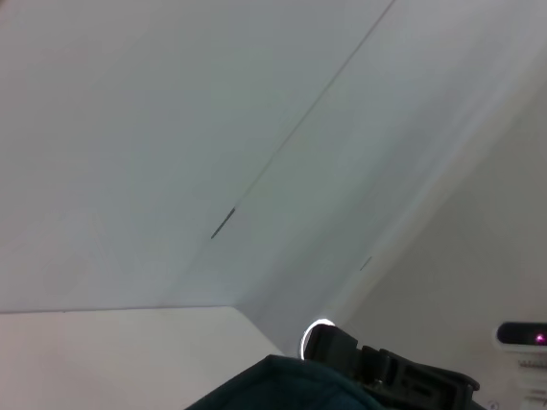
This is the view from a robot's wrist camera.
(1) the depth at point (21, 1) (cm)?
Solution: 29.8 cm
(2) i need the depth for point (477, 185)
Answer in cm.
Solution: 165.5 cm
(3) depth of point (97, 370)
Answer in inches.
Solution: 19.4 in
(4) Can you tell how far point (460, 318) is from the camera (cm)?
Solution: 163.2 cm
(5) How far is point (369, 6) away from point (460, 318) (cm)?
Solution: 125.3 cm
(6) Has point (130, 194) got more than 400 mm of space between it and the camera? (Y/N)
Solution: Y
